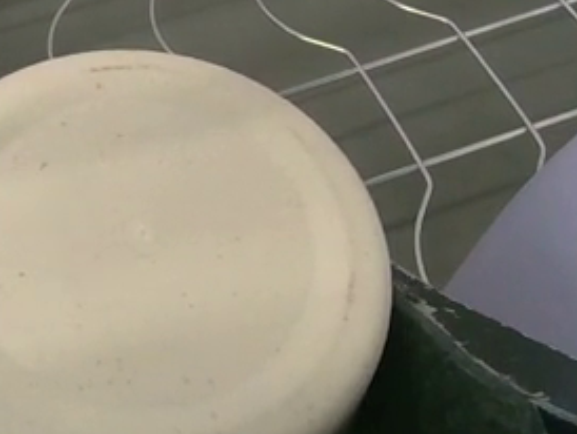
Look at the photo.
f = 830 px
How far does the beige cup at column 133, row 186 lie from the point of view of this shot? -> From the viewpoint of this photo, the beige cup at column 133, row 186 is 10.5 centimeters away.
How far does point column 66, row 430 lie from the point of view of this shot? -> From the viewpoint of this photo, point column 66, row 430 is 8.7 centimeters away.
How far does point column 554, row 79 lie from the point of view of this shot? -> From the viewpoint of this photo, point column 554, row 79 is 34.5 centimeters away.
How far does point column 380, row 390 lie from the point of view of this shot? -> From the viewpoint of this photo, point column 380, row 390 is 12.0 centimeters away.
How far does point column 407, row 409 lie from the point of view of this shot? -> From the viewpoint of this photo, point column 407, row 409 is 11.0 centimeters away.
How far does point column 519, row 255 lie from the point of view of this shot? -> From the viewpoint of this photo, point column 519, row 255 is 16.0 centimeters away.
